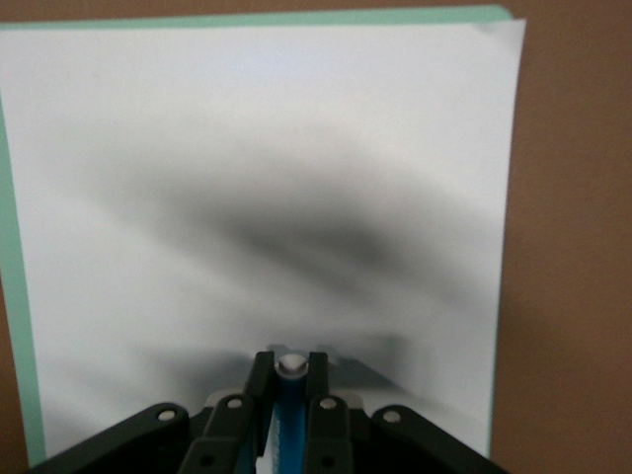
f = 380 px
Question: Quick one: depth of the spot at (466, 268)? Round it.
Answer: 16 cm

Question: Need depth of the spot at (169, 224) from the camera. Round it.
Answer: 16 cm

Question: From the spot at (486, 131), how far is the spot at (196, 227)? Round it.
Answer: 13 cm

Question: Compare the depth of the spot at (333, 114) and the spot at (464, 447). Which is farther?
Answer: the spot at (333, 114)

